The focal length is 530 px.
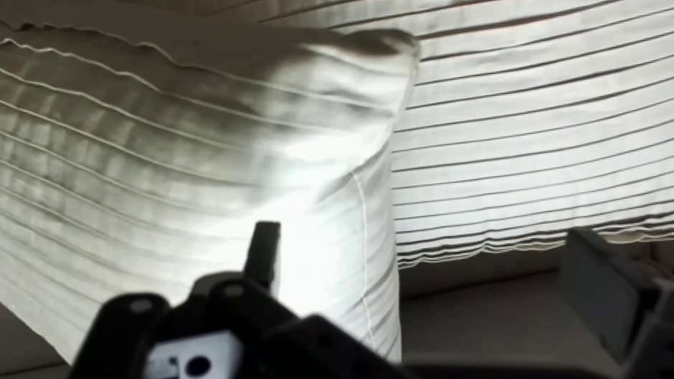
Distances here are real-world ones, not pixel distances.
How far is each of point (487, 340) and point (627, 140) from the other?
229 mm

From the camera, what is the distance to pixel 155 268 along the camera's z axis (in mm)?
217

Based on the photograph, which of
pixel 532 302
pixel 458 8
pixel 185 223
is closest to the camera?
pixel 185 223

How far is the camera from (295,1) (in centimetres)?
33.0

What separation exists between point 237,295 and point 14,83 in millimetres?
219

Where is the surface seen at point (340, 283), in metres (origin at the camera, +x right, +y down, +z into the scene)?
(0.001, 0.039, 0.220)

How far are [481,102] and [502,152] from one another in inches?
1.51

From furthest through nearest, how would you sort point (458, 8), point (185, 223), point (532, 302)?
point (532, 302) → point (458, 8) → point (185, 223)

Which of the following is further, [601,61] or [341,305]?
[601,61]

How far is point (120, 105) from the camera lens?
21.9cm

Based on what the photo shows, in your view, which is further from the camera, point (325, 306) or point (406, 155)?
point (406, 155)

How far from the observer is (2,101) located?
26.4 centimetres

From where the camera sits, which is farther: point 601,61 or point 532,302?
point 532,302

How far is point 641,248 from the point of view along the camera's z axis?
535 mm

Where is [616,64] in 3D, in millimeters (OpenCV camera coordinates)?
(171, -77, 333)

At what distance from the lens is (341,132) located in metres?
0.189

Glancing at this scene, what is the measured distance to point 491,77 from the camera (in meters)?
0.334

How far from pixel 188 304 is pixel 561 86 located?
0.292 metres

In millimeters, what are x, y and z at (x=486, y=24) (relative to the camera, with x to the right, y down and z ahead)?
(90, -100, 324)

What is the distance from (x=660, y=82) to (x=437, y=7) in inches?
5.87

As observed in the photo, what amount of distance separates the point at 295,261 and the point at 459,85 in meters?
0.187

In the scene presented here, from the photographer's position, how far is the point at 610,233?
395mm

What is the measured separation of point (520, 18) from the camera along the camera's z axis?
0.323 meters
